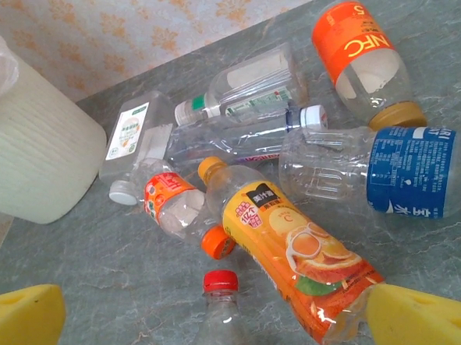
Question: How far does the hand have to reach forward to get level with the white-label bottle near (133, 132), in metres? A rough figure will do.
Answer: about 0.34 m

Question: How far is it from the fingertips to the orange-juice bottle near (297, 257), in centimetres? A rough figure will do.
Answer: about 13 cm

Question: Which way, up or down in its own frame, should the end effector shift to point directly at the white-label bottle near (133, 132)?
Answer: down

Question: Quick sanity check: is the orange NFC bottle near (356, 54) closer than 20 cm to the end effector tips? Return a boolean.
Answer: false

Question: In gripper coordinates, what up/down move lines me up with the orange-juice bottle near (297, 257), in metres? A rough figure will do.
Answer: down: 0.06 m

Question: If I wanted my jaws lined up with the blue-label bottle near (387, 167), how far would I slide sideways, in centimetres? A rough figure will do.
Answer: right: 12 cm

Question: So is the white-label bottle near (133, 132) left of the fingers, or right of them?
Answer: left

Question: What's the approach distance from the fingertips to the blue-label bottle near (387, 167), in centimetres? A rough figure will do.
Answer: about 12 cm

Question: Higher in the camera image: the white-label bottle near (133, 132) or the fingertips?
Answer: the white-label bottle near (133, 132)

